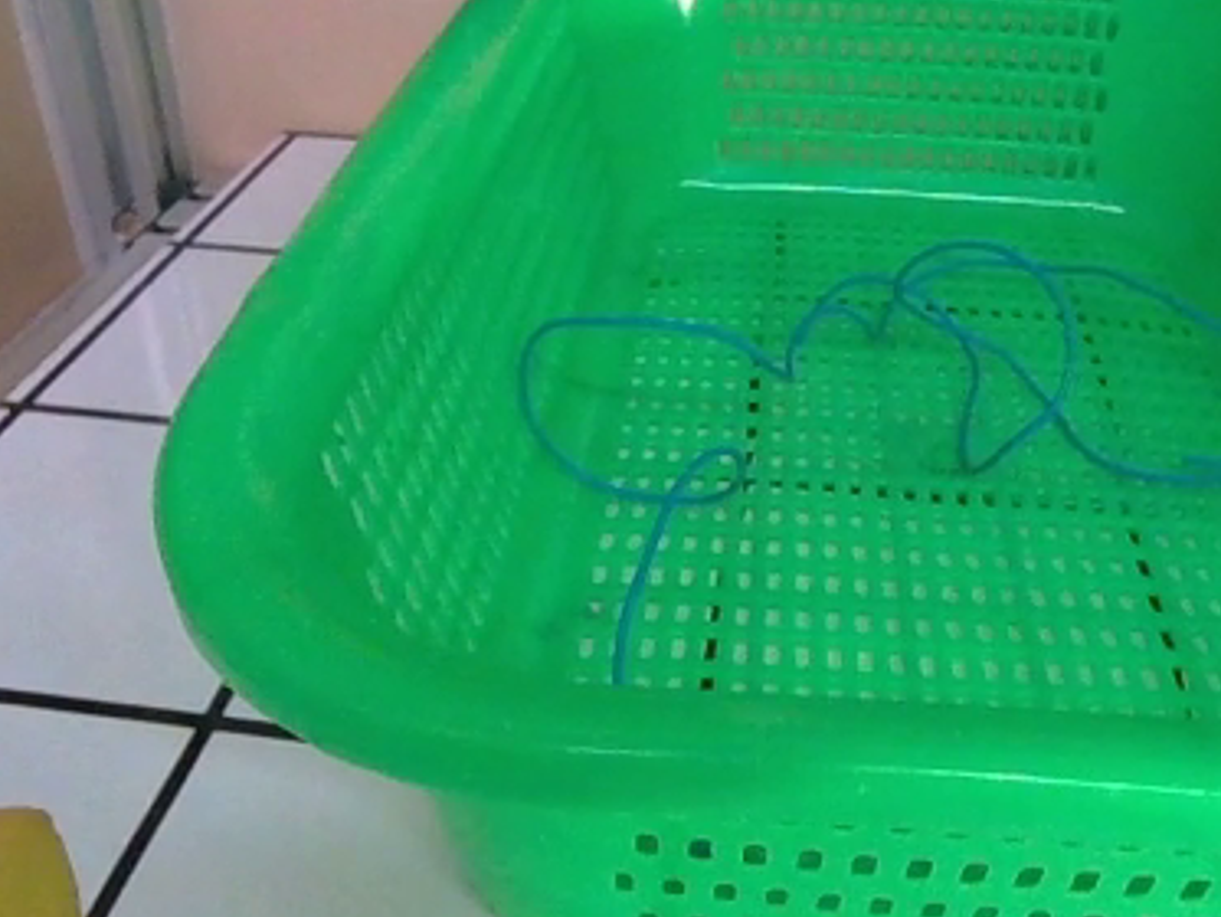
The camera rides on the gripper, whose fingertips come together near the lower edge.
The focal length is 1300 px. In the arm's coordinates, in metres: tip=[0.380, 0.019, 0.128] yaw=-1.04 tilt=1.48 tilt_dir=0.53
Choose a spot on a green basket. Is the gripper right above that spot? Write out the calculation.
Green basket: pixel (731, 715)
Where the gripper would land: below the image
Error right in the image: about 0.004 m
Error up in the image: about 0.040 m
Image right, in the arm's axes = (cos(yaw), sin(yaw)) = (cos(-1.04), sin(-1.04)) = (0.506, -0.862)
Image up, in the arm's axes = (-sin(yaw), cos(yaw)) = (0.862, 0.506)
Move = error right * image right + error up * image up = 0.004 * (0.506, -0.862) + 0.040 * (0.862, 0.506) = (0.037, 0.017) m
Goal = tip + move = (0.380, 0.019) + (0.037, 0.017) = (0.417, 0.036) m
Distance to move = sqrt(0.037^2 + 0.017^2) = 0.041 m
Lined up (within 0.02 m)? 0.041 >= 0.02, so no
